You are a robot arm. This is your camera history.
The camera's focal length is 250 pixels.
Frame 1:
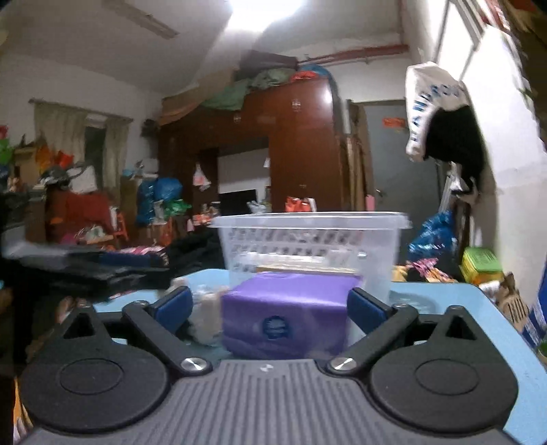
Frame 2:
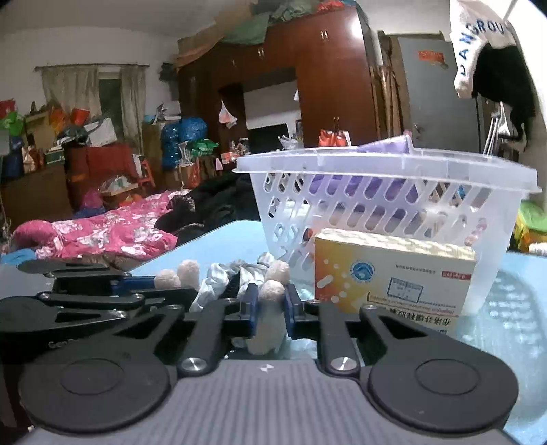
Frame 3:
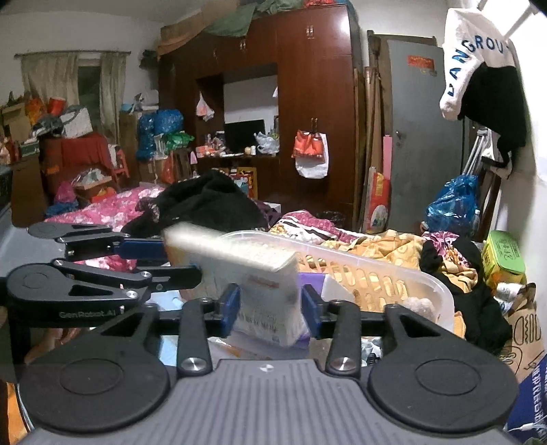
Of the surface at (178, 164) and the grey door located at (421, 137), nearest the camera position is the grey door located at (421, 137).
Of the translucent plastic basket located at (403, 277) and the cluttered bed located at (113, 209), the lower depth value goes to the translucent plastic basket.
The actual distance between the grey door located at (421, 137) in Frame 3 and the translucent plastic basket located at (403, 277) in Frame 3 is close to 234cm.
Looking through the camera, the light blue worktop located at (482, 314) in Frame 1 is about 24cm away.
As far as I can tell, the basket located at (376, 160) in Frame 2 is 16cm from the camera.
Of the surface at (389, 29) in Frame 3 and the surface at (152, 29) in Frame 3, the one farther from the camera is the surface at (152, 29) in Frame 3.
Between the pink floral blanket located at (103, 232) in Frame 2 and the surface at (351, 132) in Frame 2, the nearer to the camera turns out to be the pink floral blanket located at (103, 232) in Frame 2.
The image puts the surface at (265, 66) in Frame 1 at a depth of 269cm.
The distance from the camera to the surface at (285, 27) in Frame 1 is 239cm.
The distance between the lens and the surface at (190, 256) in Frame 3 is 18cm.
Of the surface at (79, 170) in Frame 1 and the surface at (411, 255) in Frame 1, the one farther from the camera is the surface at (79, 170) in Frame 1.
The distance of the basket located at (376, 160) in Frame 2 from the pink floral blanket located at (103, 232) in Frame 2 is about 135cm.
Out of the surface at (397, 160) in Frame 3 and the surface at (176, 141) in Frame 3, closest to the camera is the surface at (397, 160) in Frame 3.
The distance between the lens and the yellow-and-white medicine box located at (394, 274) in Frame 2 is 16cm.
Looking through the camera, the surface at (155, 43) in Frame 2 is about 291cm away.
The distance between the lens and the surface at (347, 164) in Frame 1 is 263cm.
